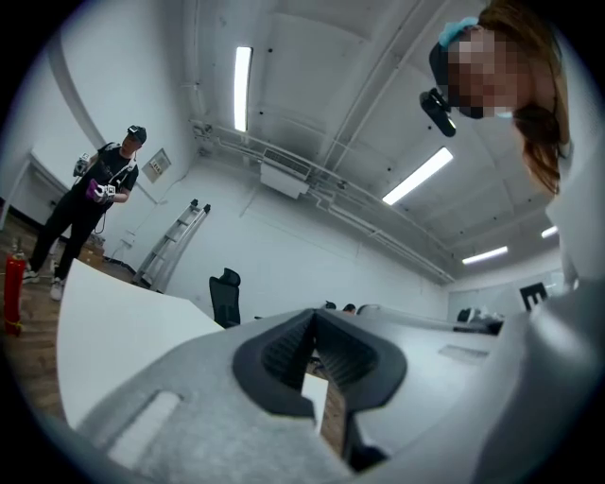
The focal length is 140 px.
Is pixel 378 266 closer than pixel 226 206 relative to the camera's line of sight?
No

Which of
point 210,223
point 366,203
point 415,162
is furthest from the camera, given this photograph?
point 366,203

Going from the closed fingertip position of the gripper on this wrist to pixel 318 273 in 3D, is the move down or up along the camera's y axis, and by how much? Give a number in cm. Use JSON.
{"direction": "down", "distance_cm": 53.4}

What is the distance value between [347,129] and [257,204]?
1.966 m

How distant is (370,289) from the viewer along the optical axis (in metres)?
2.619

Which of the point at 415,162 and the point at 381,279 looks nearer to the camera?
the point at 415,162

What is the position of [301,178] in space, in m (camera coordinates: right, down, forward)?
(-0.128, -1.021, 2.242)

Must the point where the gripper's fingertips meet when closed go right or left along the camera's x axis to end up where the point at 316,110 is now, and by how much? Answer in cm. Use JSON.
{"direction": "right", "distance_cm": 9.4}

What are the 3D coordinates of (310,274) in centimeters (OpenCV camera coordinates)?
(2.9, 59.2, 239.3)

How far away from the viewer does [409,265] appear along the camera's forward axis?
3.171 meters

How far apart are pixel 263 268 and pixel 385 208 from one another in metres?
2.606

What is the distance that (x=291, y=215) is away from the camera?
2.675m

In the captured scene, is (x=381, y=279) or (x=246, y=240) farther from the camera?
(x=381, y=279)

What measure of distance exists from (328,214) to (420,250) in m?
2.433

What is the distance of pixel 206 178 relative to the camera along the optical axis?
238.5cm

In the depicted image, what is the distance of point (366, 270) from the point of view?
273.9cm

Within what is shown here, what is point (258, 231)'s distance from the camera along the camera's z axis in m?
2.389

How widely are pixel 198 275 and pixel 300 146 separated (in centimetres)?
270.2

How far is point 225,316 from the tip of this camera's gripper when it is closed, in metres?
1.431

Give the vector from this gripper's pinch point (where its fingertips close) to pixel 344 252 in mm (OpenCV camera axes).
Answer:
(687, 199, 2619)

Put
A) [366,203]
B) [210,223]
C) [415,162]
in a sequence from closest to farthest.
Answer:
[415,162] < [210,223] < [366,203]

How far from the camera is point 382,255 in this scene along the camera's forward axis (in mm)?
2990

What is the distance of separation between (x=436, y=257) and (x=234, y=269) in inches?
187.88

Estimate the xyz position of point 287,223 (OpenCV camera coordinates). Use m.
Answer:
(-0.386, -0.303, 2.597)

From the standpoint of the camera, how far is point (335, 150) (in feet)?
6.944

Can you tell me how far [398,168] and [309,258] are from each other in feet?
7.142

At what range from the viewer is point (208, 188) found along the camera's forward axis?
2.337 m
